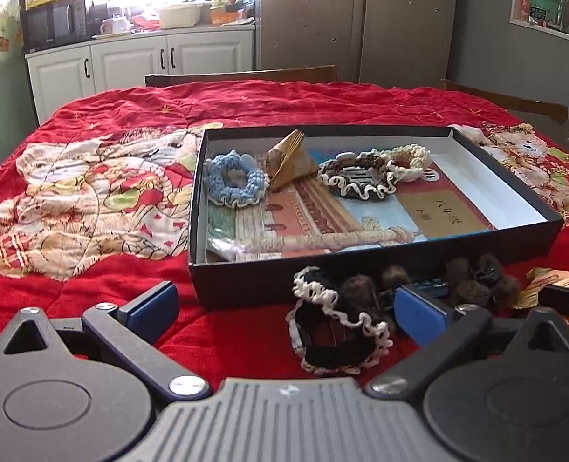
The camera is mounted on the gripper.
the spot at (113, 46) compared to the blue scrunchie at (234, 180), nearer ... The blue scrunchie at (234, 180)
depth at the spot at (277, 305) ... 23 cm
Distance (the spot at (188, 181), the blue scrunchie at (234, 180)) ... 6 cm
the spot at (493, 125) range from camera ... 53 cm
depth at the spot at (436, 11) ... 124 cm
lens-to-spot at (355, 12) distance ... 124 cm
camera range to the spot at (533, 428) ... 4 cm
